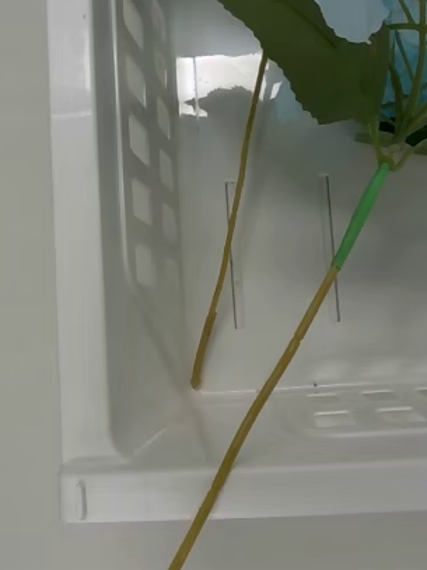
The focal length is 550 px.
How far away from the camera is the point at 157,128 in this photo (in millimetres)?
256

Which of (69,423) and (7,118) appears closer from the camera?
(69,423)

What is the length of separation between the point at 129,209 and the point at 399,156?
147 millimetres

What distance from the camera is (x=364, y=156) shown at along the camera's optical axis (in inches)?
10.82

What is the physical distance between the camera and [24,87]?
305mm

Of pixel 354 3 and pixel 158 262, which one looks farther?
pixel 158 262

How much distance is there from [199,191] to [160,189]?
0.114 ft

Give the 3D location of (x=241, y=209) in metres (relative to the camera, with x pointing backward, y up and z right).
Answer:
(-0.278, 0.038, 0.014)

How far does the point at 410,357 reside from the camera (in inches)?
10.28

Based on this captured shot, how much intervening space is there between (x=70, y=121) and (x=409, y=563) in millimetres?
250

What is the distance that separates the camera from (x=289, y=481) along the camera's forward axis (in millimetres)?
158

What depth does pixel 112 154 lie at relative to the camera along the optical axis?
197 millimetres

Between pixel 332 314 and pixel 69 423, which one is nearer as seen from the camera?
pixel 69 423

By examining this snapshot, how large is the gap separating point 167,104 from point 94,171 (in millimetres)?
110

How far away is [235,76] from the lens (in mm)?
285

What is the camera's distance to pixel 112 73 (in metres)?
0.202

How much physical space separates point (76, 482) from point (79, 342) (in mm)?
43

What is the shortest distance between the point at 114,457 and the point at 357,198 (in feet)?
0.571

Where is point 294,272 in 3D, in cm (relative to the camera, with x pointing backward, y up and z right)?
(-27.3, 0.6, 4.1)

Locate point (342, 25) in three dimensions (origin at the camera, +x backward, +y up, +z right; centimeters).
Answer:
(-15.9, 7.6, 3.8)

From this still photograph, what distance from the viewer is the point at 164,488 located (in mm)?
163
